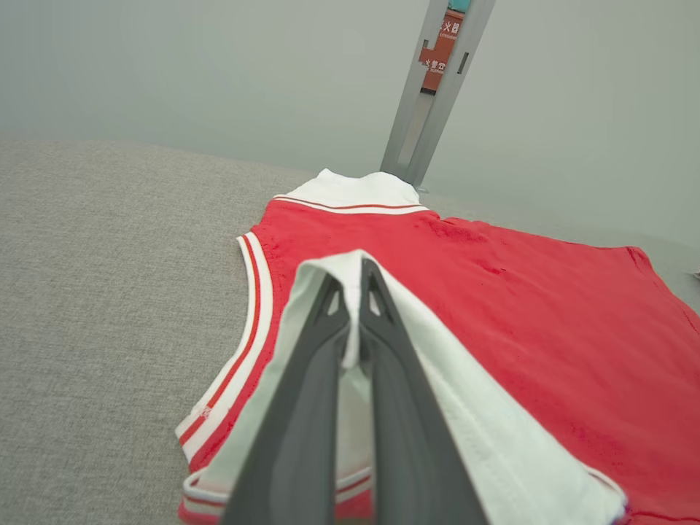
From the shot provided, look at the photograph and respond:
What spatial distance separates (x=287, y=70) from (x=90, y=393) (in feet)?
1.885

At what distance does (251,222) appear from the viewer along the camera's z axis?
296 mm

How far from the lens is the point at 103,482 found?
14.7cm

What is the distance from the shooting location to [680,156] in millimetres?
774

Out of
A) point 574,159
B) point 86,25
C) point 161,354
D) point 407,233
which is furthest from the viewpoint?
point 574,159

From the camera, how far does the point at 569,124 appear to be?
0.699 meters

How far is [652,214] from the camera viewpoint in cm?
88.1

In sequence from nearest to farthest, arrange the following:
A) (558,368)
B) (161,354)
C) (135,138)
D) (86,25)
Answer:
1. (161,354)
2. (558,368)
3. (86,25)
4. (135,138)

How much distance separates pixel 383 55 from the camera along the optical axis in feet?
1.936

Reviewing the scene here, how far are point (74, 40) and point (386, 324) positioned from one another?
72.8 centimetres

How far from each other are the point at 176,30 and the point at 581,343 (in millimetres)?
676

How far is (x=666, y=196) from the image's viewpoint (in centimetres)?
84.6

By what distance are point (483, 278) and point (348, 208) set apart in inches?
5.42

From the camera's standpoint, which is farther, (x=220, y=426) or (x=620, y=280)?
(x=620, y=280)

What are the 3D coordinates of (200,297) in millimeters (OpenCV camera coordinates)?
(-96, 23, 225)

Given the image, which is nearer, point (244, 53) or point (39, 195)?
point (39, 195)

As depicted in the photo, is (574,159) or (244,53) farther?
(574,159)

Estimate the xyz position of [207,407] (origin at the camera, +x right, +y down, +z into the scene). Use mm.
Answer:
(-72, 73, 178)

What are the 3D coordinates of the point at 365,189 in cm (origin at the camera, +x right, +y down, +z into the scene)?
(1.7, -8.1, 38.9)

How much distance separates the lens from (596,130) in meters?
0.714

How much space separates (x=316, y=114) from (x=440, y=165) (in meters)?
0.273

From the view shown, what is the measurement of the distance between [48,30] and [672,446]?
0.882 metres

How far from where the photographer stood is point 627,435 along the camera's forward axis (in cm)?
22.5
